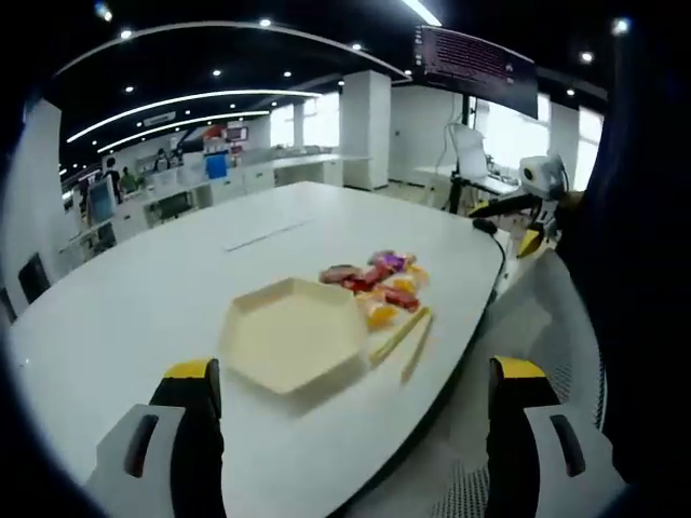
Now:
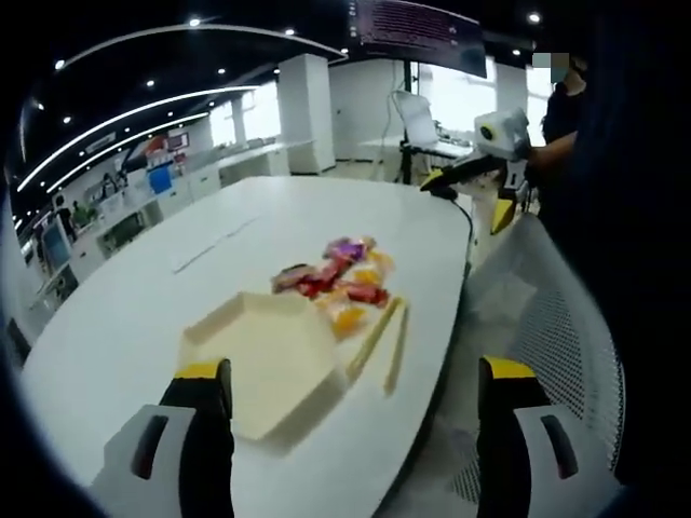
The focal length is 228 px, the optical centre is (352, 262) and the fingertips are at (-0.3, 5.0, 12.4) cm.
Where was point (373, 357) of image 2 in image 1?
[395, 352]
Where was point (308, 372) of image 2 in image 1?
[338, 351]
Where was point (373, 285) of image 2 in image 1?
[408, 293]
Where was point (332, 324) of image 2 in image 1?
[366, 317]
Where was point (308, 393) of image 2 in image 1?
[334, 365]
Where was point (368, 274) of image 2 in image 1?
[406, 283]
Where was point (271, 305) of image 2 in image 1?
[317, 292]
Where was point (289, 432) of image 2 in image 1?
[310, 397]
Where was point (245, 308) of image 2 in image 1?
[294, 290]
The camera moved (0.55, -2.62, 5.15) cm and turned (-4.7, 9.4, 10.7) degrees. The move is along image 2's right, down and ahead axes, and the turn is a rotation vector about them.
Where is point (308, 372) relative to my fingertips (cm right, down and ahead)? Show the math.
Match in image 1: (338, 351)
Lens distortion: too large to triangulate
Estimated depth ≈ 23.9 cm
Right of the camera ≈ -5.2 cm
Down from the camera ≈ 12.8 cm
From the fingertips = (right, down, depth) − fingertips = (-5.2, 12.8, 23.9) − (-0.3, 5.0, 12.4) = (-4.9, 7.8, 11.5) cm
Is that point where the fingertips would close? no
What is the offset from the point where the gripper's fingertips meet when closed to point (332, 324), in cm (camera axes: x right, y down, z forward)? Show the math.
Match in image 1: (366, 317)
Lens distortion: small
Corrected for the turn = (366, 317) rotated by (4.7, -9.4, -10.7) degrees = (337, 298)
Disparity in y = 298 − 324 = -26 px
Pixels from centre = 298 − 262 = 36 px
Depth = (focal length × move down − pixels from centre × move ahead) ÷ disparity = (228 × (-2.62) − 36 × 5.15) ÷ (-26) = (-597.36 − 185.4) ÷ (-26) = -782.76 ÷ (-26) = 30.1 cm
Right of the camera ≈ -2.8 cm
Down from the camera ≈ 8.3 cm
From the fingertips = (right, down, depth) − fingertips = (-2.8, 8.3, 30.1) − (-0.3, 5.0, 12.4) = (-2.5, 3.3, 17.7) cm
Is that point where the fingertips would close? no
